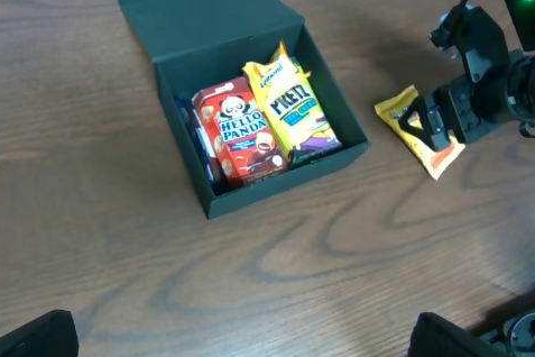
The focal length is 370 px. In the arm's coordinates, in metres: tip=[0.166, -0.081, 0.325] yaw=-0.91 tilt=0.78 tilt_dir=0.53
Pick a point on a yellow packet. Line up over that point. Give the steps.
Yellow packet: at (286, 99)
Where the gripper would land: (200, 322)
Error right in the picture: about 0.097 m
Error up in the picture: about 0.275 m
Picture right, in the arm's axes = (cos(yaw), sin(yaw)) = (cos(-0.91), sin(-0.91)) = (0.614, -0.790)
Picture up, in the arm's axes = (-sin(yaw), cos(yaw)) = (0.790, 0.614)
Move = error right * picture right + error up * picture up = 0.097 * (0.614, -0.790) + 0.275 * (0.790, 0.614) = (0.277, 0.092) m
New position = tip + move = (0.166, -0.081) + (0.277, 0.092) = (0.443, 0.011) m
Length of the move = sqrt(0.277^2 + 0.092^2) = 0.292 m
Already lined up (within 0.02 m)? 0.292 >= 0.02, so no
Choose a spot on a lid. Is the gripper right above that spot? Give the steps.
Lid: at (184, 25)
Where the gripper would land: (200, 322)
Error right in the picture: about -0.038 m
Error up in the picture: about 0.352 m
Picture right, in the arm's axes = (cos(yaw), sin(yaw)) = (cos(-0.91), sin(-0.91)) = (0.614, -0.790)
Picture up, in the arm's axes = (-sin(yaw), cos(yaw)) = (0.790, 0.614)
Move = error right * picture right + error up * picture up = -0.038 * (0.614, -0.790) + 0.352 * (0.790, 0.614) = (0.255, 0.246) m
New position = tip + move = (0.166, -0.081) + (0.255, 0.246) = (0.421, 0.165) m
Length of the move = sqrt(0.255^2 + 0.246^2) = 0.354 m
Lined up (within 0.02 m)? 0.354 >= 0.02, so no
